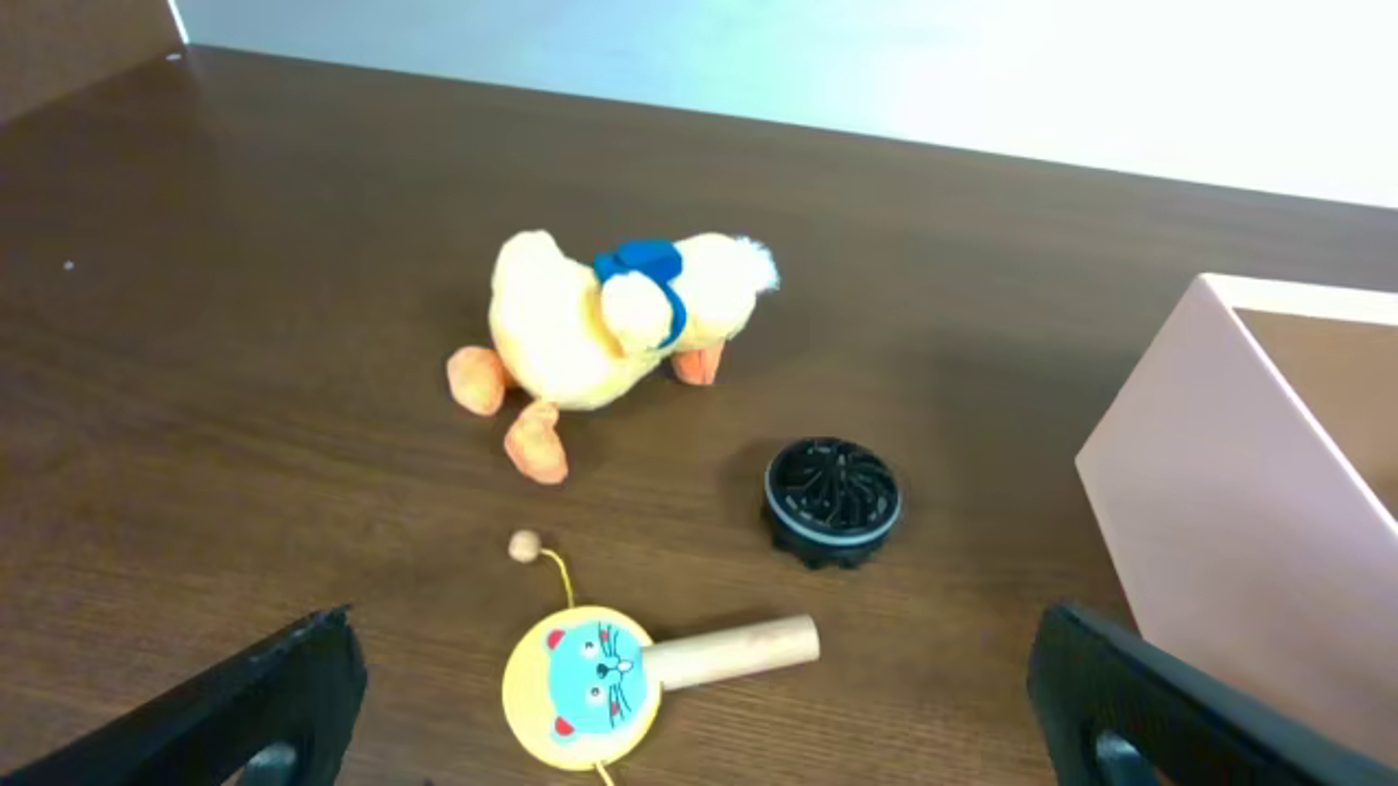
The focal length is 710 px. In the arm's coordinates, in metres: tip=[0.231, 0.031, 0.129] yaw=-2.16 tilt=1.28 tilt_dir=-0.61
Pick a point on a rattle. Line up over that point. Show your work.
Rattle: pixel (586, 682)
Where the gripper would land: below the image
Offset right in the image ≈ -0.025 m
Offset up in the image ≈ 0.053 m
Image right, in the arm's axes = (cos(yaw), sin(yaw)) = (cos(-2.16), sin(-2.16)) = (-0.556, -0.831)
Image up, in the arm's axes = (-sin(yaw), cos(yaw)) = (0.831, -0.556)
Move = offset right × image right + offset up × image up = -0.025 × (-0.556, -0.831) + 0.053 × (0.831, -0.556) = (0.058, -0.009) m
New position = tip + move = (0.231, 0.031) + (0.058, -0.009) = (0.289, 0.022) m
Length of the move = √(0.058² + (-0.009)²) = 0.059 m
Lined up to begin with (within 0.02 m)? 0.059 ≥ 0.02, so no
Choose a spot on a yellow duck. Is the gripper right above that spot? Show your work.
Yellow duck: pixel (601, 319)
Where the gripper would land: below the image
Offset right in the image ≈ -0.033 m
Offset up in the image ≈ 0.180 m
Image right, in the arm's axes = (cos(yaw), sin(yaw)) = (cos(-2.16), sin(-2.16)) = (-0.556, -0.831)
Image up, in the arm's axes = (-sin(yaw), cos(yaw)) = (0.831, -0.556)
Move = offset right × image right + offset up × image up = -0.033 × (-0.556, -0.831) + 0.180 × (0.831, -0.556) = (0.168, -0.073) m
New position = tip + move = (0.231, 0.031) + (0.168, -0.073) = (0.399, -0.042) m
Length of the move = √(0.168² + (-0.073)²) = 0.183 m
Lined up (within 0.02 m)? 0.183 ≥ 0.02, so no
